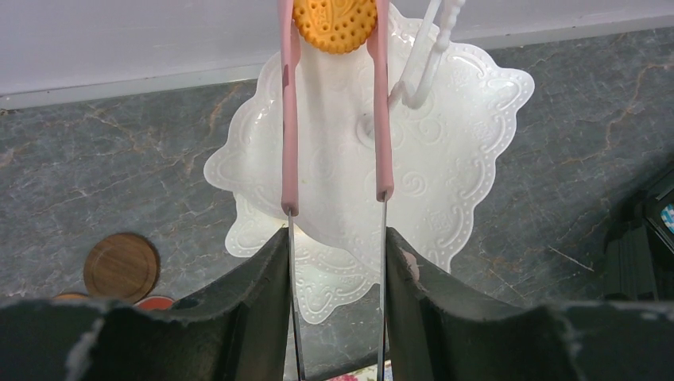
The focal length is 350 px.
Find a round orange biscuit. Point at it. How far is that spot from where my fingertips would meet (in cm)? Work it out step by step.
Where the fingertips would meet: pixel (337, 234), depth ~ 14.9 cm
Round orange biscuit: pixel (335, 22), depth ~ 18.3 cm
Ahead = object depth - fingertip depth = 18.3 - 14.9 = 3.4 cm
Right of the fingertips ~ -0.2 cm
Down from the fingertips ~ -10.9 cm
Total distance = sqrt(ahead**2 + right**2 + down**2) = sqrt(3.4**2 + (-0.2)**2 + (-10.9)**2) = 11.4 cm
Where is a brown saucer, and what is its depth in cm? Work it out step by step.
Pixel: (121, 266)
Edge pixels: (86, 259), (159, 273)
Apparent span = sqrt((159 - 86)**2 + (273 - 259)**2) = 74 px
Physical span ~ 9.1 cm
Depth = focal length * physical span / apparent span = 350 * 9.1 / 74 = 43.0 cm
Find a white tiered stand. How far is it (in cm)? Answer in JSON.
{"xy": [445, 159], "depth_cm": 19.8}
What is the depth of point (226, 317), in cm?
6.5
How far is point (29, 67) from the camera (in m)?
0.424
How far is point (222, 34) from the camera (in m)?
0.420
